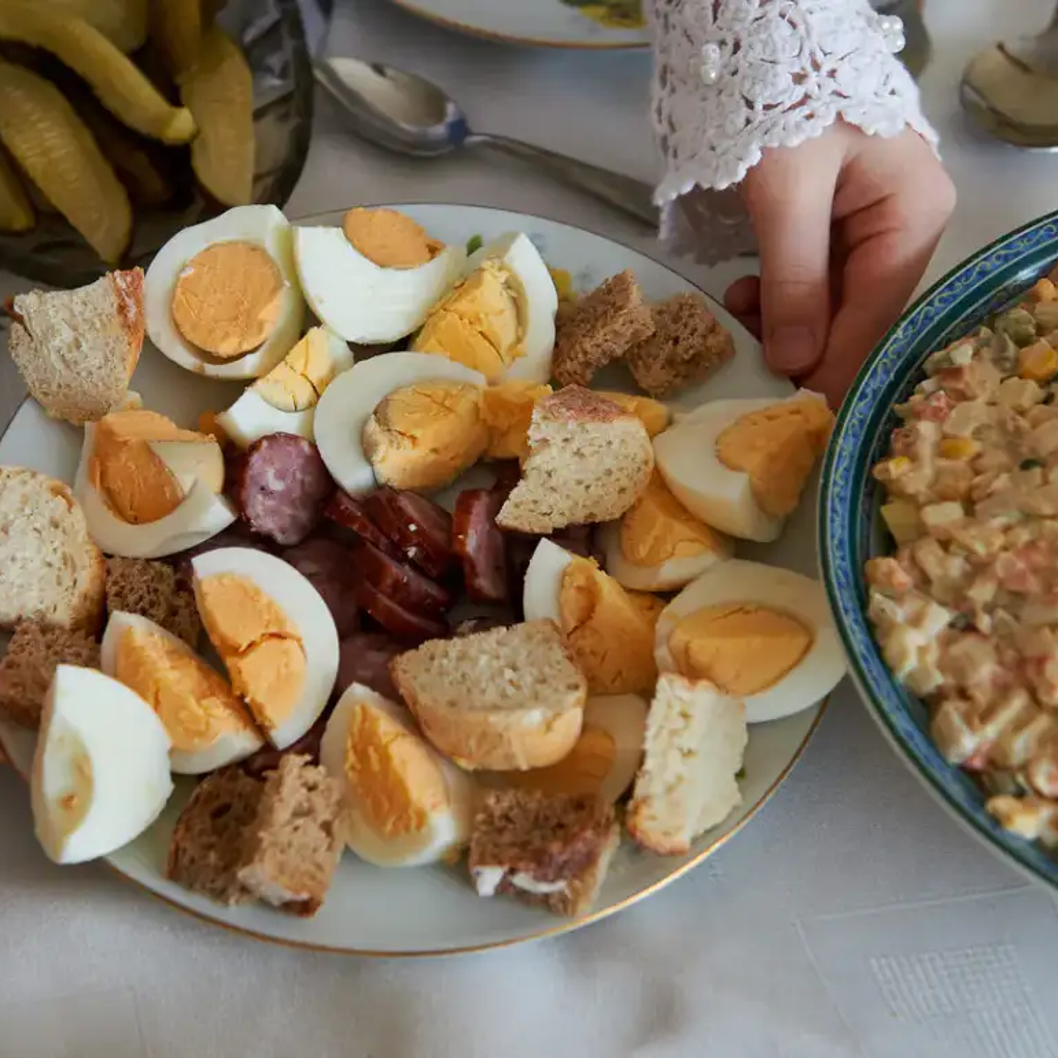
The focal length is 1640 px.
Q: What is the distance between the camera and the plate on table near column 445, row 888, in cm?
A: Maybe 45.2 cm.
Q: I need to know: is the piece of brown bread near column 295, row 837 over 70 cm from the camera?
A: no
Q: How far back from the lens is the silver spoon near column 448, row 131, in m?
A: That's 0.618 m.
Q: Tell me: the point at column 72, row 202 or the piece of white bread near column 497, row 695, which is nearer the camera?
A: The piece of white bread near column 497, row 695, by the look of it.
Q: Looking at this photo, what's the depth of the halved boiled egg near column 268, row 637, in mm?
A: Somewhere near 478 mm.
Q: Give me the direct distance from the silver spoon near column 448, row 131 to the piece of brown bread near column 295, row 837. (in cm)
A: Roughly 29.6 cm in a straight line.
